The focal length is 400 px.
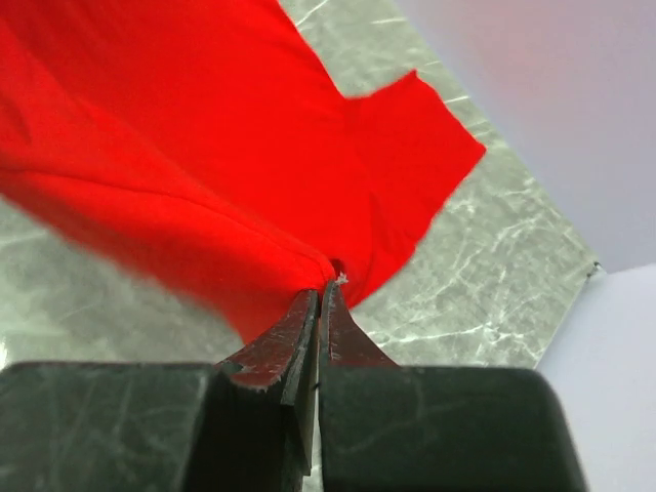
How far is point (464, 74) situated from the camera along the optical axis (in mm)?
597

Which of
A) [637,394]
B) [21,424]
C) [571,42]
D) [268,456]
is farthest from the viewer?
[571,42]

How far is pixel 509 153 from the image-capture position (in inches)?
24.08

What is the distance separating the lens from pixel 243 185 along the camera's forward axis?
42.2 centimetres

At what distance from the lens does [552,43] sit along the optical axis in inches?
19.45

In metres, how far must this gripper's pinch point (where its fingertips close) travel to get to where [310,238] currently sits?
0.28

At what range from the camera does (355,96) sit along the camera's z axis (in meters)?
0.53

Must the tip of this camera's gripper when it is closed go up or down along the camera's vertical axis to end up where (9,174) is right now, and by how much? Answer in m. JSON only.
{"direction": "up", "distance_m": 0.075}

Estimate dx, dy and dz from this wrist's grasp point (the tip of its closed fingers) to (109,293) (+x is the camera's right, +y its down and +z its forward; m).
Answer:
(-0.200, 0.026, 0.212)

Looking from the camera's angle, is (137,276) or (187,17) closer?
(137,276)

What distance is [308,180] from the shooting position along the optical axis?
1.493ft

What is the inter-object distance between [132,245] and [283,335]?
29.6cm

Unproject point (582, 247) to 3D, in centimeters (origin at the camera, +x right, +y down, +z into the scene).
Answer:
(38.3, 0.5, 62.0)

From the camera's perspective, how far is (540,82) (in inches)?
20.91

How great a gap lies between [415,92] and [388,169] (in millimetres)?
138

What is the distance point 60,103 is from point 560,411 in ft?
1.47

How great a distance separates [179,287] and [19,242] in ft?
0.46

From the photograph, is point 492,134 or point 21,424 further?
point 492,134

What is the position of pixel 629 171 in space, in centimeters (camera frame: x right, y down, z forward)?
(38.7, -9.5, 52.4)

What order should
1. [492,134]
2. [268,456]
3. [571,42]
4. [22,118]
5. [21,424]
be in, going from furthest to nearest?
[492,134]
[571,42]
[22,118]
[268,456]
[21,424]

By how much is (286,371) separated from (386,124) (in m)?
0.49

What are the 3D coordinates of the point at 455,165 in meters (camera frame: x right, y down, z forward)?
(0.166, -0.109, 0.558)

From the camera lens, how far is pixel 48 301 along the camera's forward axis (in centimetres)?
34.3

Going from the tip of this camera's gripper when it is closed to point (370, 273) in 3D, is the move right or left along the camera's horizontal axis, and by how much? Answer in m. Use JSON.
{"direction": "right", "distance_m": 0.044}

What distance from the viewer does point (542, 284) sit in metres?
0.57

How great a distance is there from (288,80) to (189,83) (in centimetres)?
11.6
